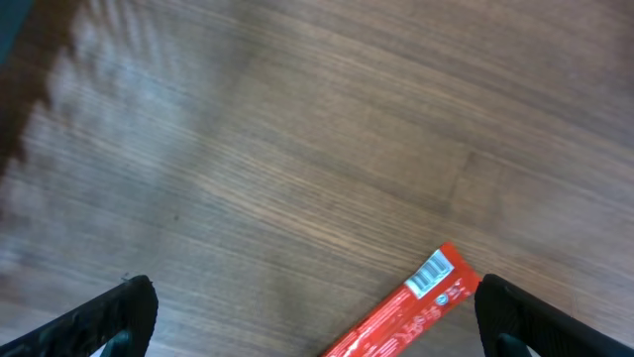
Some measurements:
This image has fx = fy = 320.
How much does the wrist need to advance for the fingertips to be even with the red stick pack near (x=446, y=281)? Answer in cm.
Counting only the direction the gripper points, the red stick pack near (x=446, y=281) is ahead of the jaw tips by 9.1 cm.
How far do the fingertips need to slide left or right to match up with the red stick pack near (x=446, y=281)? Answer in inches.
Measured sideways from the fingers, the position of the red stick pack near (x=446, y=281) is 3.4 in to the right.
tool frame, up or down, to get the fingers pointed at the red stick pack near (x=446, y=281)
To aim directly at the red stick pack near (x=446, y=281), the end effector must shift, in its own frame, down.
